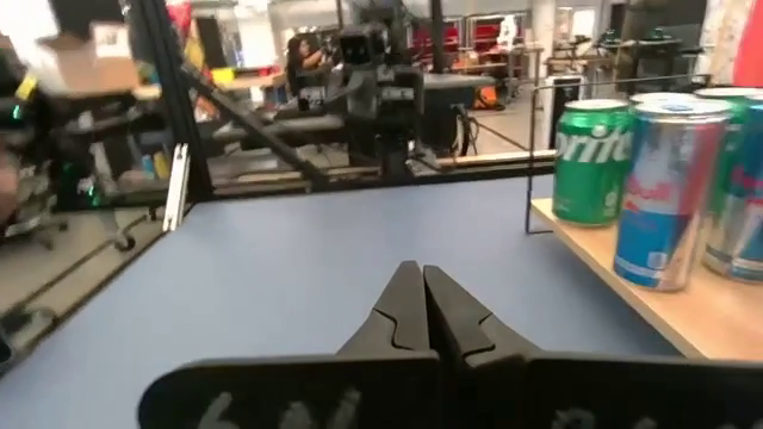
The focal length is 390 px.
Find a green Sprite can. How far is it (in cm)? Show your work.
Location: (594, 120)
Opposite edges: (588, 225), (595, 99)
Size in pixels = sqrt((595 - 588)**2 + (225 - 99)**2) = 126 px
True size ~ 12.3 cm
Distance = focal length * true size / size in pixels = 390 * 12.3 / 126 = 38.1 cm
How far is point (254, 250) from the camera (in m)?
0.513
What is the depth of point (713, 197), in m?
0.276
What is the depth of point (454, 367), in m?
0.070
